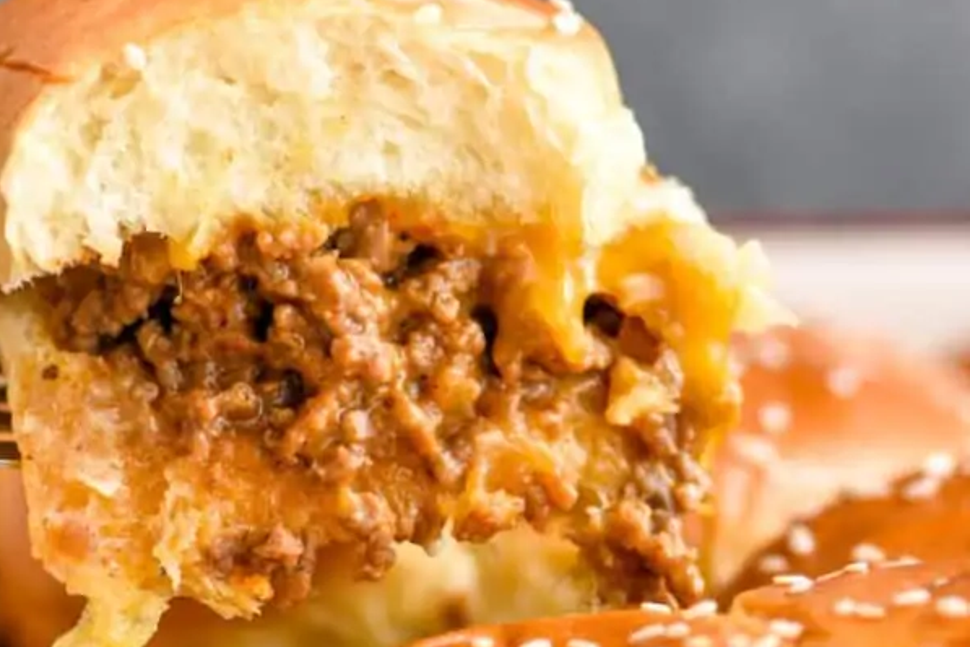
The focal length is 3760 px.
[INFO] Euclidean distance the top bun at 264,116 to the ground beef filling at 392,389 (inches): 1
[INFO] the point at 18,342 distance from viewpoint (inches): 12
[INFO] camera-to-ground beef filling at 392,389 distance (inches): 12
